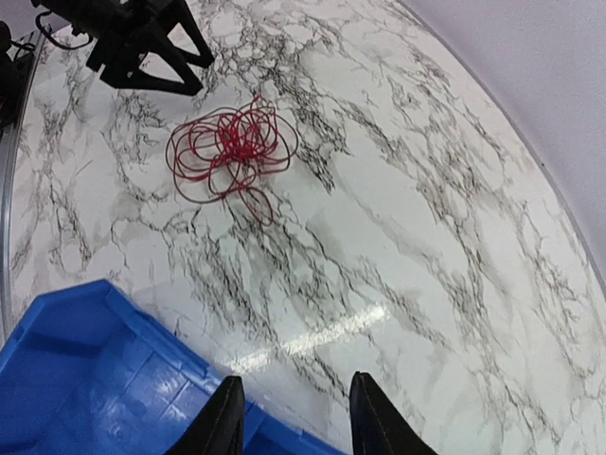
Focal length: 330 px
Q1. With the red coil as the goal, is the required motion of the blue bin seen at <98, 379> to the left or to the right in the image?
A1. right

Q2. In this photo, would you say the blue bin seen at <98, 379> is down or up from the red coil?
A2. down

Q3. Is the blue bin seen at <98, 379> supposed to come closer to the camera or go farther from the camera to get to the red coil?
A3. farther

